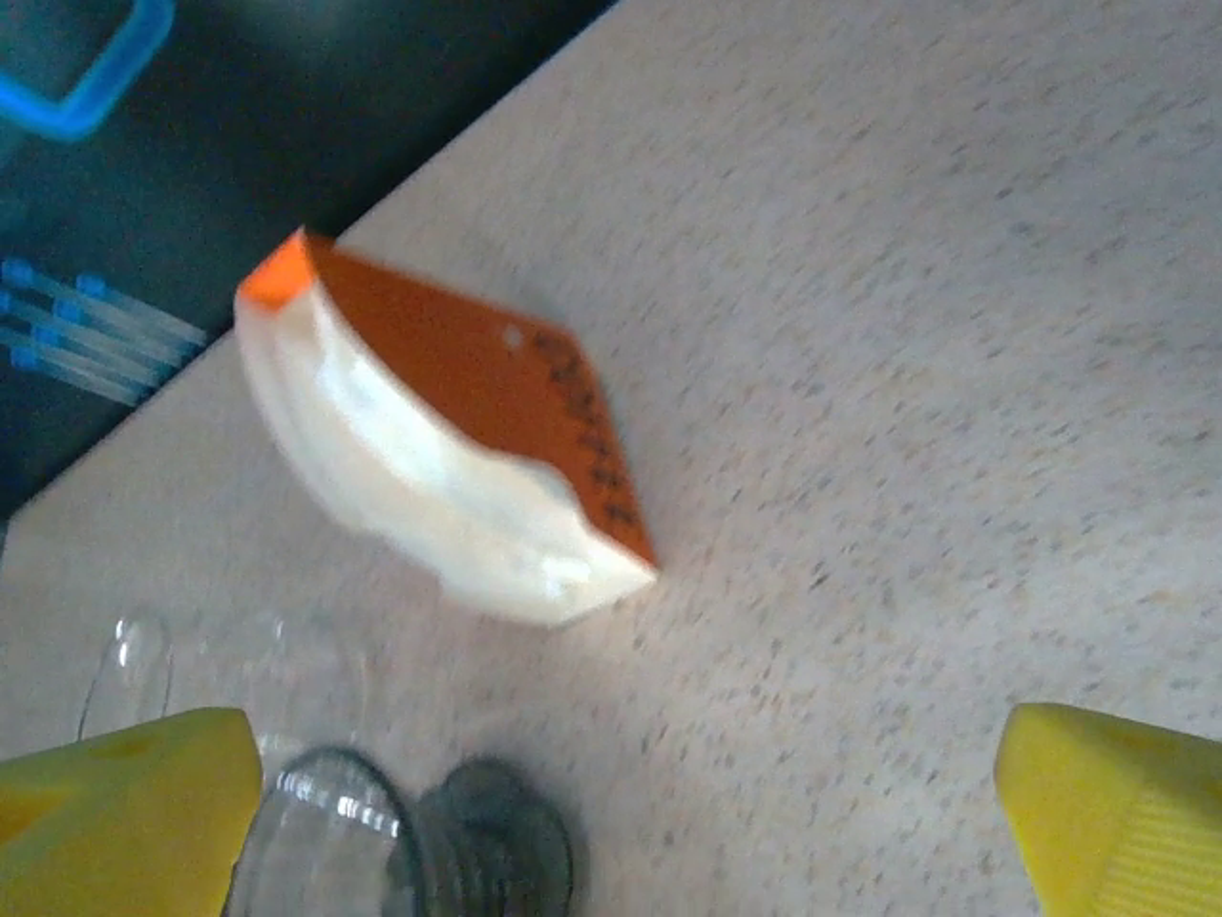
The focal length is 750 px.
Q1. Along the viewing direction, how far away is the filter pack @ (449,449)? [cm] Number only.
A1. 23.7

